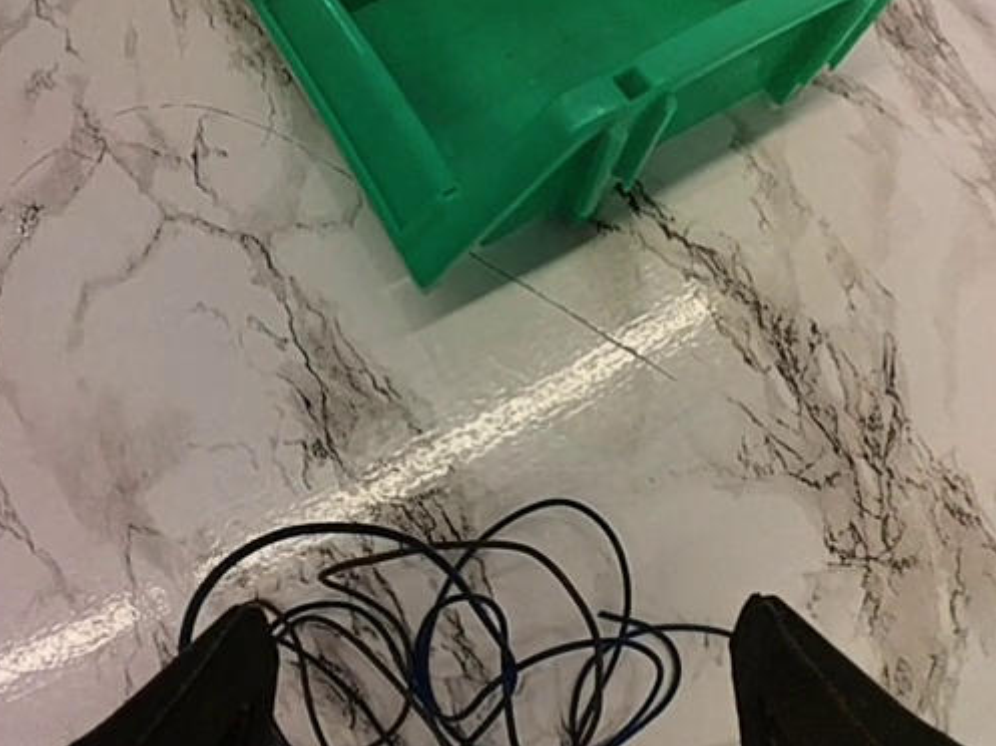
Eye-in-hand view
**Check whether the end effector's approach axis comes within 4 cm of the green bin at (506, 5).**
no

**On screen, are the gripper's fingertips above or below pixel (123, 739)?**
above

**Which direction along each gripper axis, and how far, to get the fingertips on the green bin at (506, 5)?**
right 0.2 cm; up 7.9 cm; forward 19.2 cm

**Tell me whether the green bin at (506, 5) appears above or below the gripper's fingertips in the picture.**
above

